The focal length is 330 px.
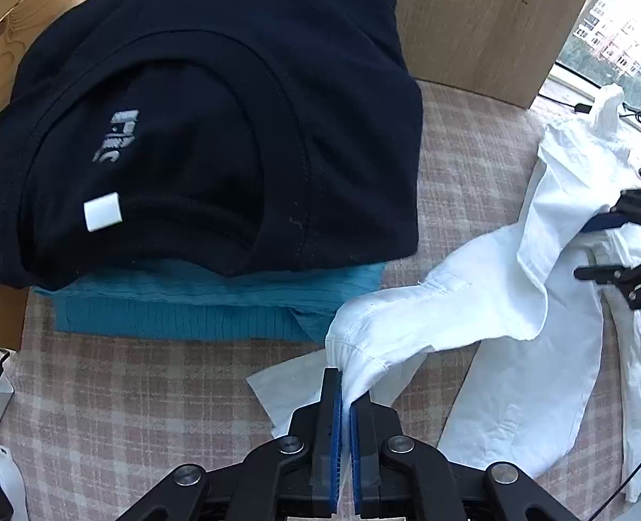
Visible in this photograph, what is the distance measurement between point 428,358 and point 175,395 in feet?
0.66

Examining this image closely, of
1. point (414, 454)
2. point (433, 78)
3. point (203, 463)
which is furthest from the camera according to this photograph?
point (433, 78)

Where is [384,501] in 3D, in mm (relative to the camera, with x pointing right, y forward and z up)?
(13, 59, -53)

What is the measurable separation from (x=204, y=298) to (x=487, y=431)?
24.1cm

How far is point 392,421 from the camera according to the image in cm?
8.9

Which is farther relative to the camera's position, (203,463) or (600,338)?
(600,338)

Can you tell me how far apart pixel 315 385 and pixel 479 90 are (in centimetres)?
42.7

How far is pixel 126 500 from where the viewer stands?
184mm

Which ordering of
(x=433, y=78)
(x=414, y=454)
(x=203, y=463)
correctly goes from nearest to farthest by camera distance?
1. (x=414, y=454)
2. (x=203, y=463)
3. (x=433, y=78)

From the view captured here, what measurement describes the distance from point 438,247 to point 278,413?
19.8 cm

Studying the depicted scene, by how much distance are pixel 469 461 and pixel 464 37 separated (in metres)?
0.46

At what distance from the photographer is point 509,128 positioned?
37.7 cm

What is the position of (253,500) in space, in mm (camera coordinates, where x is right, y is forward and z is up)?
(-15, 55, -48)

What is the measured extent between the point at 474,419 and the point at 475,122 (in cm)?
34.6

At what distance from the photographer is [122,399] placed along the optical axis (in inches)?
8.50

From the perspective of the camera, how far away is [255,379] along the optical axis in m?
0.23

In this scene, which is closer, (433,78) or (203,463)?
(203,463)

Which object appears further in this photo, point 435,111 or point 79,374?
point 435,111

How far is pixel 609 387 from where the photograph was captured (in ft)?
0.84

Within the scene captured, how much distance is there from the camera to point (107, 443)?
20.0 centimetres

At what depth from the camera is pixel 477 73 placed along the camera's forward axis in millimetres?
363

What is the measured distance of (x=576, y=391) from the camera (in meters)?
0.24

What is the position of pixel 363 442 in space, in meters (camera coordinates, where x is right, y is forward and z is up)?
(0.011, 0.079, -0.048)
